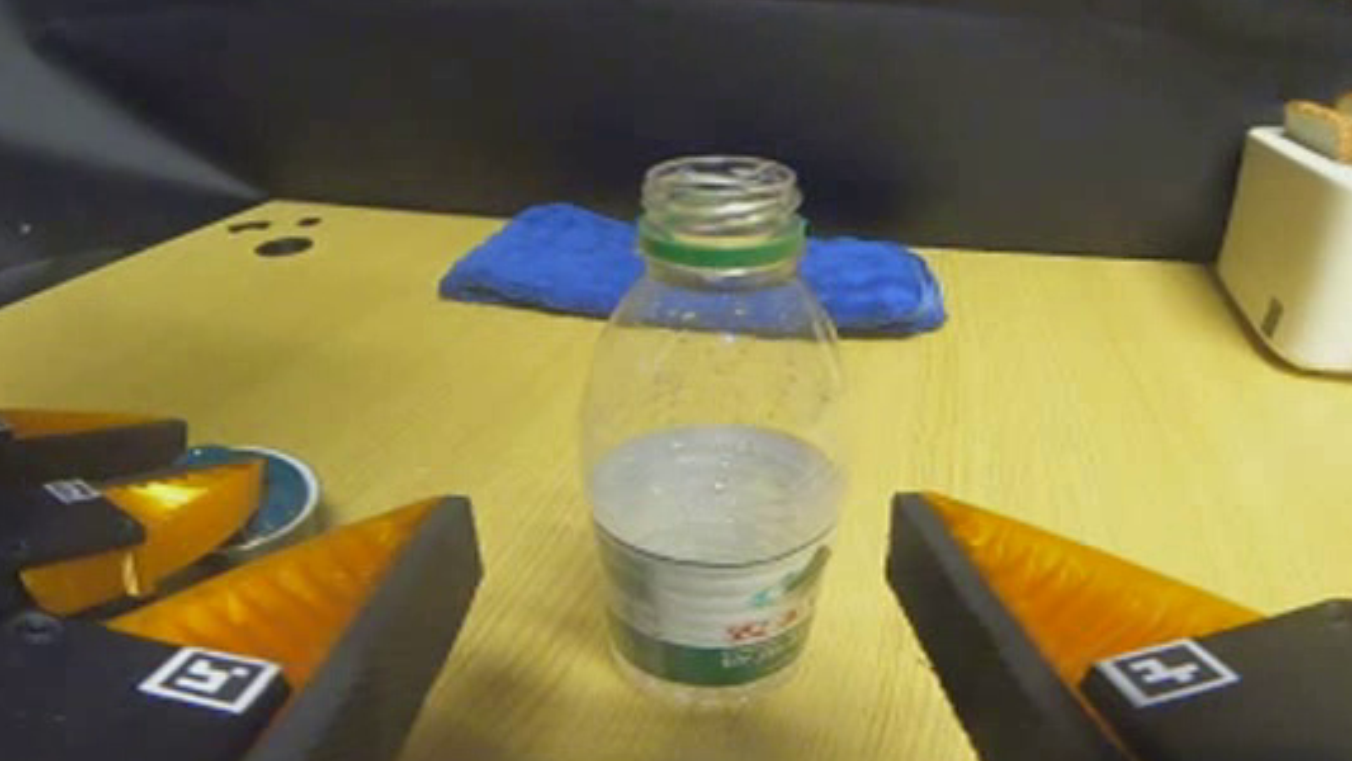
Not the length, the width: how wide is the bottle at (714,483)? In cm, please. Reply in plain English. -> The real-world width of the bottle at (714,483) is close to 5.6 cm.
